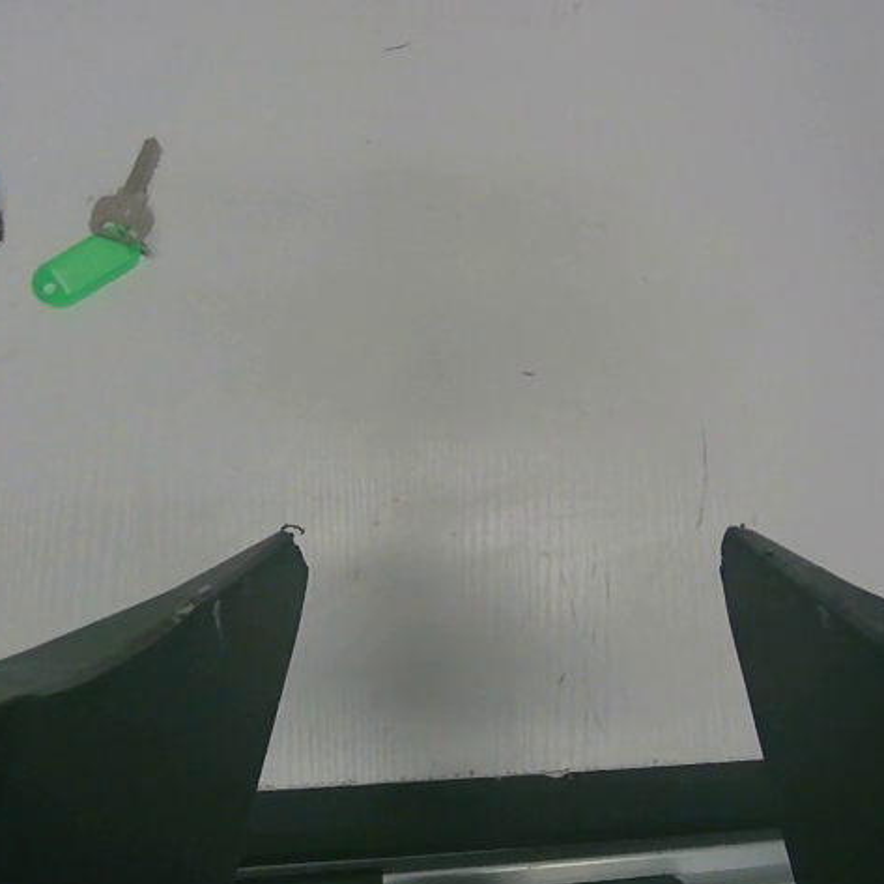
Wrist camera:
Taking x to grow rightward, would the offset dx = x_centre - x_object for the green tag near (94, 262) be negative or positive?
positive
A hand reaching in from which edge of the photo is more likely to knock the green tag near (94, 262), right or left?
left
